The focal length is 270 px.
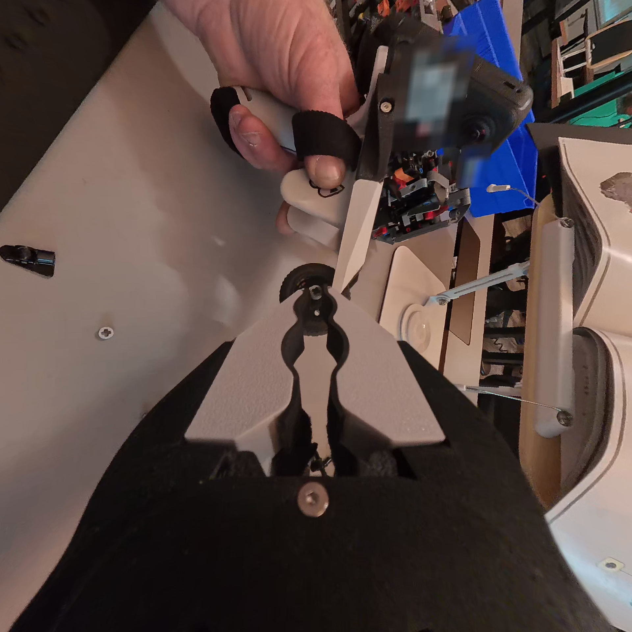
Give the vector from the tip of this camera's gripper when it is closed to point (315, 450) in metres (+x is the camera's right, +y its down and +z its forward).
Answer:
(-0.001, 0.150, 0.115)

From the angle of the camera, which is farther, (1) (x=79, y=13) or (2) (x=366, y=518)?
(1) (x=79, y=13)

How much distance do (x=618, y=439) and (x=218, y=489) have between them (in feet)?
0.81

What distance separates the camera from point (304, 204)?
0.16 meters

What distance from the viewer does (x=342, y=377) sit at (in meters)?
0.08

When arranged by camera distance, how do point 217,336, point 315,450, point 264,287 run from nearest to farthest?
point 217,336 < point 264,287 < point 315,450

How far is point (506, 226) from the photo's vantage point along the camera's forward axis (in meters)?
2.58

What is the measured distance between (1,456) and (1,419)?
1.9 cm

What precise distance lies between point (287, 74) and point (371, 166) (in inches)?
2.78

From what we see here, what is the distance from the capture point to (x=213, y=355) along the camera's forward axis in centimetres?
8.7

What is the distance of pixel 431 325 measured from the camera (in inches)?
16.55

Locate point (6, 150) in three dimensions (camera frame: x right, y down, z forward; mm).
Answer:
(-160, -85, 137)

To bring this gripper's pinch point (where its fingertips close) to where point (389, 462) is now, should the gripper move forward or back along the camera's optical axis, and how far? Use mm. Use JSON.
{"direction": "back", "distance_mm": 94}

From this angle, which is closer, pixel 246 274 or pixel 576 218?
pixel 246 274

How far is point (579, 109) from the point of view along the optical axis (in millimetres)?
749

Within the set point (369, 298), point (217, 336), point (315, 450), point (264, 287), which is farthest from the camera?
point (369, 298)

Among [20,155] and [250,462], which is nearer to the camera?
[250,462]

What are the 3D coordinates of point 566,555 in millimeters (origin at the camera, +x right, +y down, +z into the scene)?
(185, 176, 195)

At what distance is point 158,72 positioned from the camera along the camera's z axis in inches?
7.78

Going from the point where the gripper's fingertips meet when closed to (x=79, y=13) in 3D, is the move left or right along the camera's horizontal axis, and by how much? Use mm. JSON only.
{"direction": "left", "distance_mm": 139}

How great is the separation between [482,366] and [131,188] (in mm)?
2742

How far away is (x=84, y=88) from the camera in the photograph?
16.3cm

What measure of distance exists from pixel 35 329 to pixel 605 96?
1.24m

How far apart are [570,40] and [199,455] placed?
6815mm

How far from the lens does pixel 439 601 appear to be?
1.52 inches

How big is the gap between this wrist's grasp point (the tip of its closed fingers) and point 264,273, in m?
0.11

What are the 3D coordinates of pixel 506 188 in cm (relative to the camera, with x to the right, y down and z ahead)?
(21.4, -14.4, 29.9)
